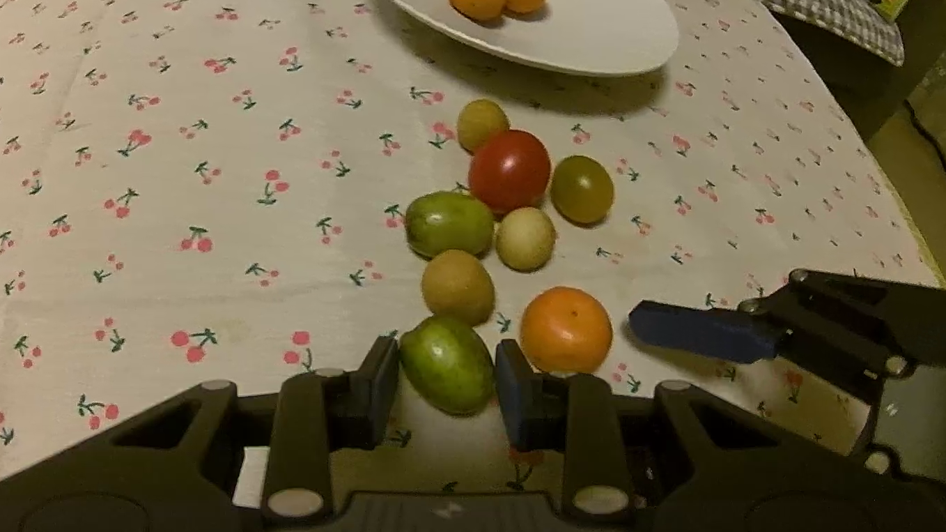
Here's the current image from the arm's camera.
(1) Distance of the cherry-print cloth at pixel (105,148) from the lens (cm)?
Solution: 20.9
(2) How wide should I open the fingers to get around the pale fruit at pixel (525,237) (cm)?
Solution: 2.6
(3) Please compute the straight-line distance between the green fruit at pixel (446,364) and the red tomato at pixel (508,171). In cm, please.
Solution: 9.3
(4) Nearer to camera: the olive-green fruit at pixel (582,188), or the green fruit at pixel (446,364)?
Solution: green fruit
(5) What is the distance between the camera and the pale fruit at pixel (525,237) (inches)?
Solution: 8.4
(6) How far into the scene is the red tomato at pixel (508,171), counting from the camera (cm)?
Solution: 22.0
